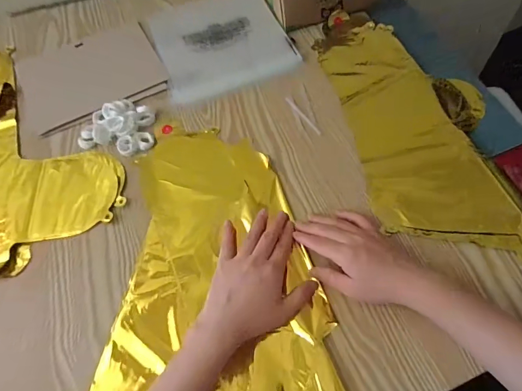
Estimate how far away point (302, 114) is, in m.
0.50
